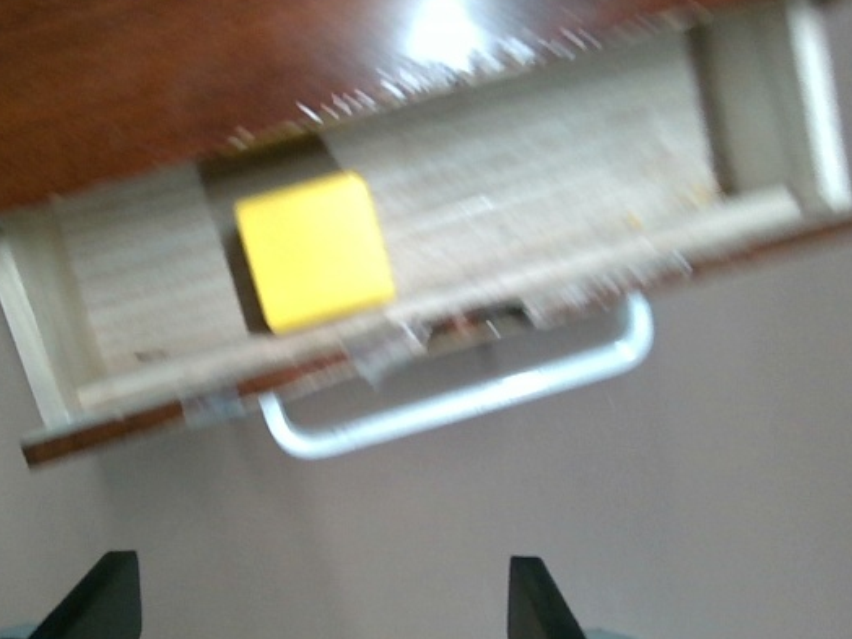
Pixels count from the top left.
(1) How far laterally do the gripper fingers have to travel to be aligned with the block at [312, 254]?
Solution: Estimate: 1.1 centimeters left.
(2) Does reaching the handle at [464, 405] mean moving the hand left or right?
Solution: Pretty sure it's right.
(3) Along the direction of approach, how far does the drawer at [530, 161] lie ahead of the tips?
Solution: Still 14.8 centimeters.
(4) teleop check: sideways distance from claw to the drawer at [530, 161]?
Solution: Just about 8.7 centimeters right.
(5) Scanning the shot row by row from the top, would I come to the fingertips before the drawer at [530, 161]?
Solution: No.
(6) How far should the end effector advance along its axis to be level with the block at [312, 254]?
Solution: Approx. 9.1 centimeters.
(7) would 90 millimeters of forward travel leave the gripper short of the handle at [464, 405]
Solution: Yes
